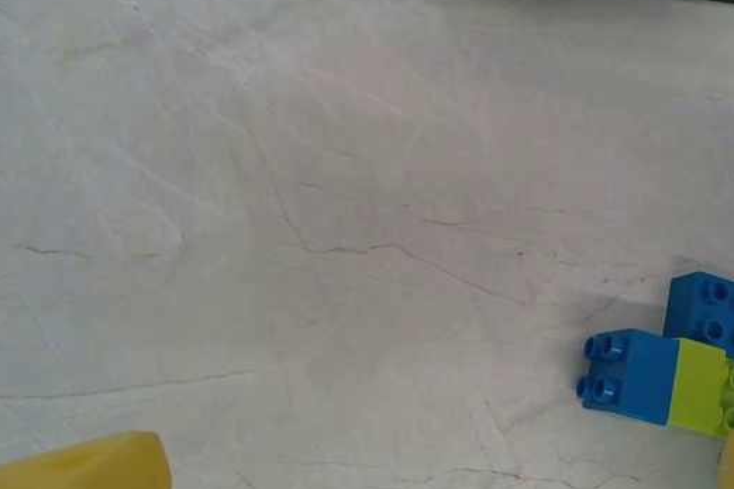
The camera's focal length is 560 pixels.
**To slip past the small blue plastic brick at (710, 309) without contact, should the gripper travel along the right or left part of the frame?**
left

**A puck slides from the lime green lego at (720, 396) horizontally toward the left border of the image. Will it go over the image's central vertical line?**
yes

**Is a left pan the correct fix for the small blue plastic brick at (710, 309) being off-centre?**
no

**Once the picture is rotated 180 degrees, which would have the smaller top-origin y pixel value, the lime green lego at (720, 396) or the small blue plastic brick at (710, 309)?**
the lime green lego

